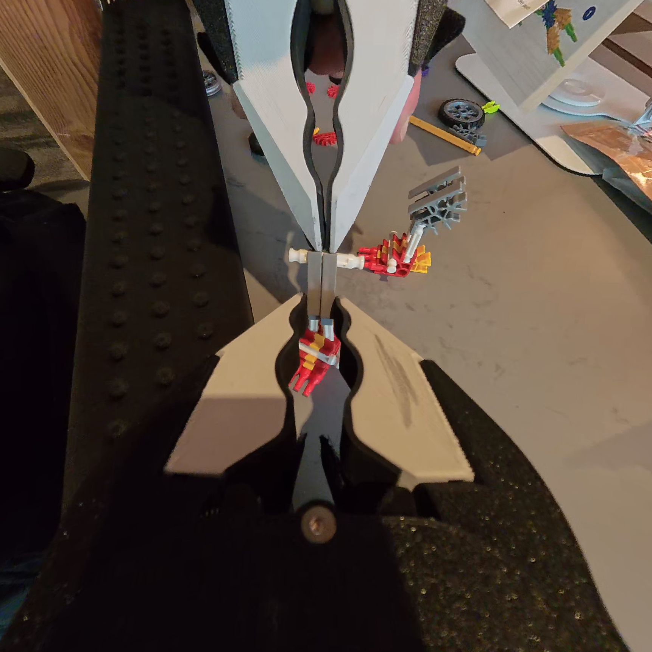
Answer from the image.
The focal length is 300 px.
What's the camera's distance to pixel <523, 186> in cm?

27.0 cm

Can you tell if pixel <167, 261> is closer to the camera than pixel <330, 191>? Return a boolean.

False

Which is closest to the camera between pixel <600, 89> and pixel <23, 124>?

Pixel <600, 89>

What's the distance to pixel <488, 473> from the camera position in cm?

6.4 cm

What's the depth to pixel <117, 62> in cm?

30.0 cm

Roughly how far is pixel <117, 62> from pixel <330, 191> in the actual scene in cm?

34.8 cm

